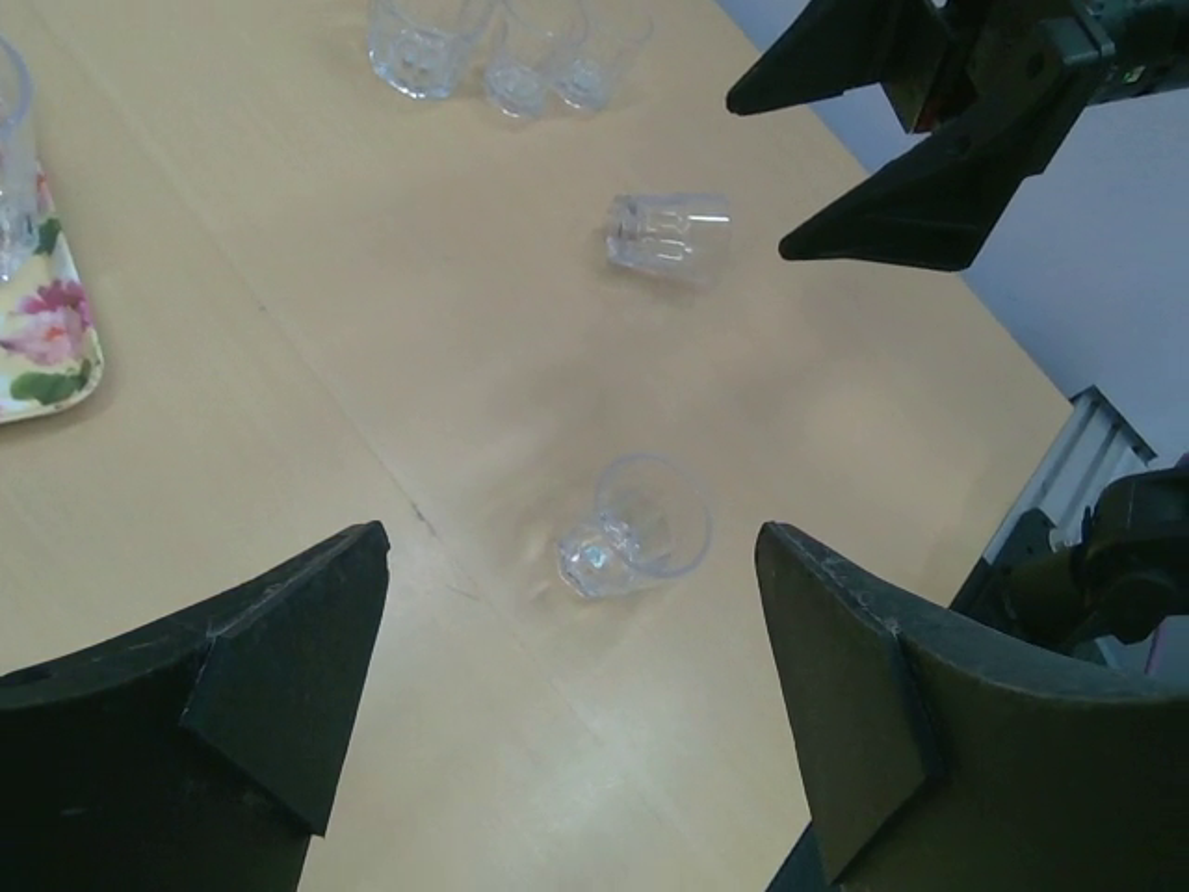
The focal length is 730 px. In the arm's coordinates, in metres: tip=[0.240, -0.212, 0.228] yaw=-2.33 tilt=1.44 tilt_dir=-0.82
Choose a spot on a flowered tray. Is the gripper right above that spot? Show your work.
Flowered tray: pixel (51, 357)
Where the gripper would land: (389, 726)
Offset right in the picture ≈ -0.173 m
Offset up in the picture ≈ 0.145 m
Picture right, in the arm's axes = (cos(yaw), sin(yaw)) = (cos(-2.33), sin(-2.33)) = (-0.688, -0.725)
Picture up, in the arm's axes = (-sin(yaw), cos(yaw)) = (0.725, -0.688)
Move = offset right × picture right + offset up × picture up = -0.173 × (-0.688, -0.725) + 0.145 × (0.725, -0.688) = (0.224, 0.026) m
Target = tip + move = (0.240, -0.212) + (0.224, 0.026) = (0.464, -0.186) m
Distance to move = √(0.224² + 0.026²) = 0.226 m
Lined up (within 0.02 m)? 0.226 ≥ 0.02, so no
